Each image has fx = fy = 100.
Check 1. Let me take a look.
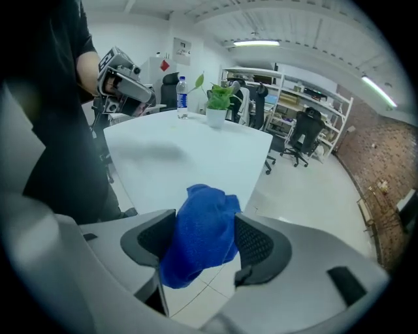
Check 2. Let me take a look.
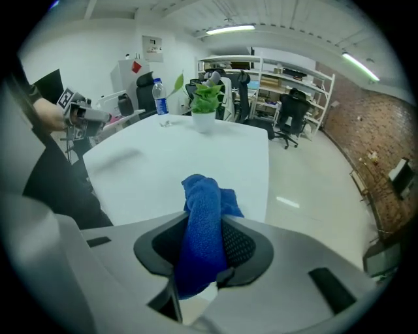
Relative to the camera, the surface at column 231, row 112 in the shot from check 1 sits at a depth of 152.2 cm.
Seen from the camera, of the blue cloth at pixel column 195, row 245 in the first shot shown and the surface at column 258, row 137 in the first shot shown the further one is the surface at column 258, row 137 in the first shot shown.
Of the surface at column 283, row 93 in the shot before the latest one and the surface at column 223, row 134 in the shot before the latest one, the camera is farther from the surface at column 283, row 93 in the shot before the latest one.
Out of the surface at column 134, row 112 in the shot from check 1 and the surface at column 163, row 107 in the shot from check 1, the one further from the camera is the surface at column 163, row 107 in the shot from check 1.
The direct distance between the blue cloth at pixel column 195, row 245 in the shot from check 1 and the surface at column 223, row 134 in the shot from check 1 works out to 37.3 cm.
